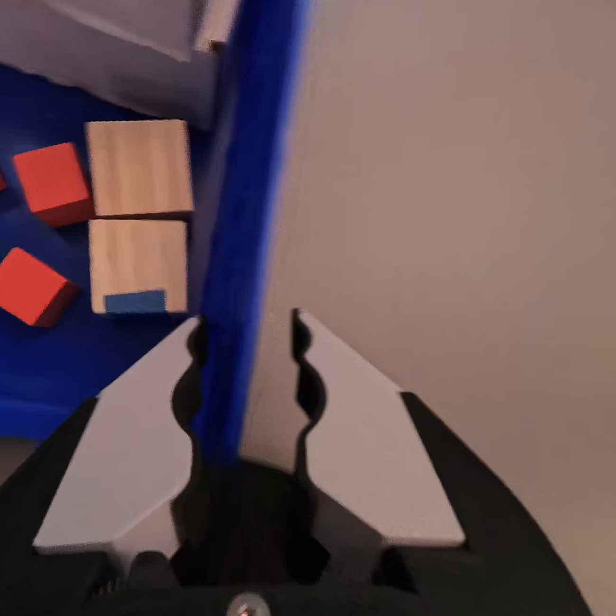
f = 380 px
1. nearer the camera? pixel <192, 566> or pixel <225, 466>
pixel <225, 466>
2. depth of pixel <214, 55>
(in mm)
153
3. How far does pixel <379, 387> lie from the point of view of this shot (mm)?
98
